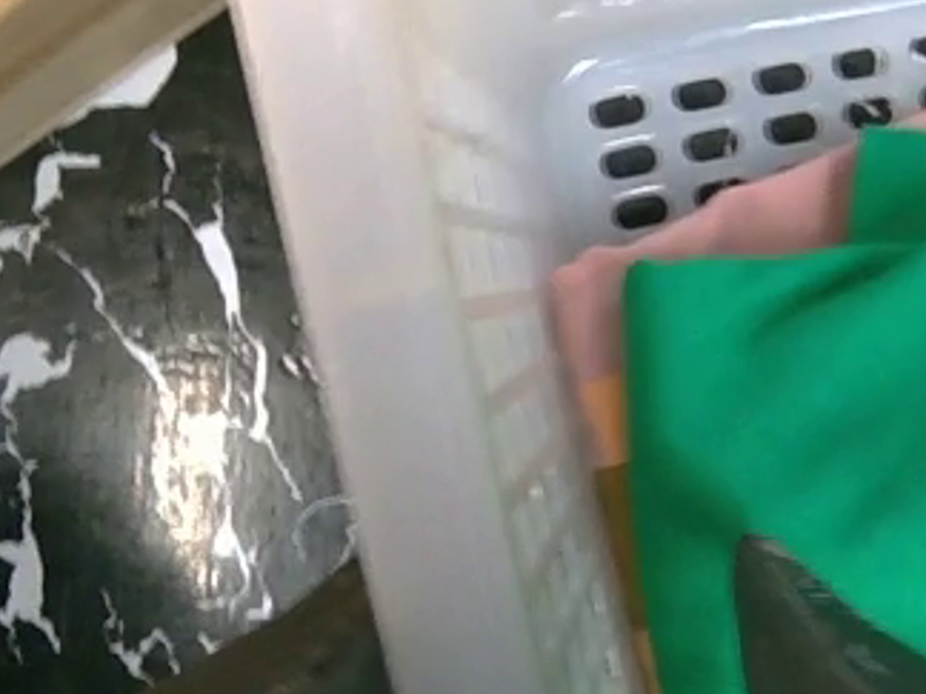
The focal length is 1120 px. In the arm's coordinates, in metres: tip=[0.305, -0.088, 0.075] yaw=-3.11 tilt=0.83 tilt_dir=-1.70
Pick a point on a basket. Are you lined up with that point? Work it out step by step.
Basket: pixel (432, 289)
Spot straight below the gripper: (577, 539)
Gap right in the image ≈ -0.022 m
Gap up in the image ≈ 0.033 m
Image right, in the arm's axes = (cos(yaw), sin(yaw)) = (cos(-3.11), sin(-3.11)) = (-1.000, -0.032)
Image up, in the arm's axes = (-sin(yaw), cos(yaw)) = (0.032, -1.000)
Move = gap right × image right + gap up × image up = -0.022 × (-1.000, -0.032) + 0.033 × (0.032, -1.000) = (0.023, -0.032) m
Goal = tip + move = (0.305, -0.088) + (0.023, -0.032) = (0.328, -0.120) m
Length of the move = √(0.023² + (-0.032)²) = 0.039 m
Lined up (within 0.02 m)? 0.039 ≥ 0.02, so no
